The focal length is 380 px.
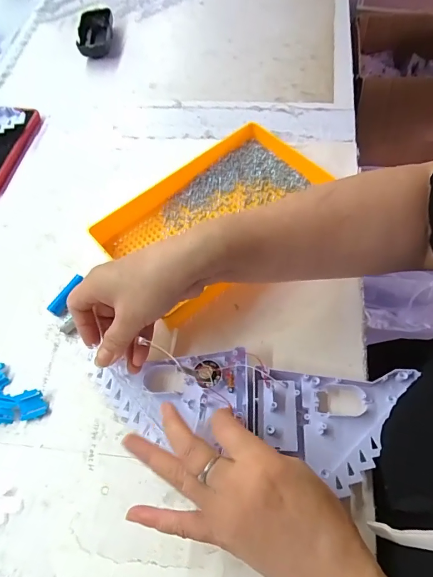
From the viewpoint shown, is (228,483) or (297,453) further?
(297,453)

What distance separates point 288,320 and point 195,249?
0.486 feet

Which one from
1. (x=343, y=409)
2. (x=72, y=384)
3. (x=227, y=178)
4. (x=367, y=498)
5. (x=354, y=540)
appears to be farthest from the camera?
(x=227, y=178)

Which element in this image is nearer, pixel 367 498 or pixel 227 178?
pixel 367 498

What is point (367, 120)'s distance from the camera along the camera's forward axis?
45.91 inches

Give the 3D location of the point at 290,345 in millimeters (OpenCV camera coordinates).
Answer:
(73, 57, 367)

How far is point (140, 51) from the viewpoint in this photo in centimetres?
65.0

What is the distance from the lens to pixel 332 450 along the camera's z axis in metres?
0.304

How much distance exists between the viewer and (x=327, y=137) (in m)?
0.509

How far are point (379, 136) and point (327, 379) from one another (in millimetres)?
1108

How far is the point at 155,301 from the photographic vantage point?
0.289 meters

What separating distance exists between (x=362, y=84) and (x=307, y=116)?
715 mm

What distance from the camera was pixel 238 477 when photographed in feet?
0.776

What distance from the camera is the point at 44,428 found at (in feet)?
1.143

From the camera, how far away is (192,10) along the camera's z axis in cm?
68.8

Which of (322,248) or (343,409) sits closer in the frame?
(322,248)

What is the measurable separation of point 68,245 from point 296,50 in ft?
1.517

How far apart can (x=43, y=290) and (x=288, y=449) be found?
30.9cm

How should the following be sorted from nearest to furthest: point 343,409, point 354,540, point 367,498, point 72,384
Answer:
1. point 354,540
2. point 367,498
3. point 343,409
4. point 72,384

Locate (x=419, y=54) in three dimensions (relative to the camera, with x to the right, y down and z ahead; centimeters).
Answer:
(74.8, -85.6, 141.7)

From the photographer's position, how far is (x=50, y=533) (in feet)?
0.991

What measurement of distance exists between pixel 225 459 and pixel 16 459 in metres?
0.209

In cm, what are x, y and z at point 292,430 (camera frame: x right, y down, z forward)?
(6.4, 12.1, 31.1)
